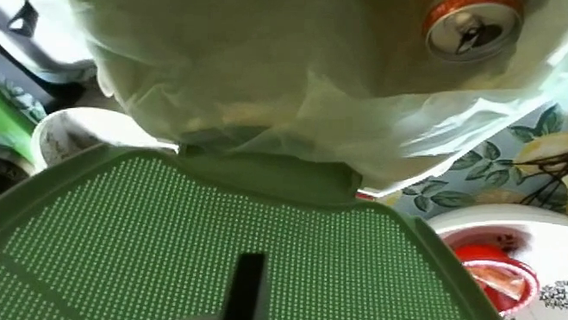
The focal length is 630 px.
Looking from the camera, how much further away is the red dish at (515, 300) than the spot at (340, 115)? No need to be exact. 44 centimetres
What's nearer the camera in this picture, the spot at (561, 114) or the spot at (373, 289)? the spot at (373, 289)
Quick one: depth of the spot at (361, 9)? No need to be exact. 42 centimetres
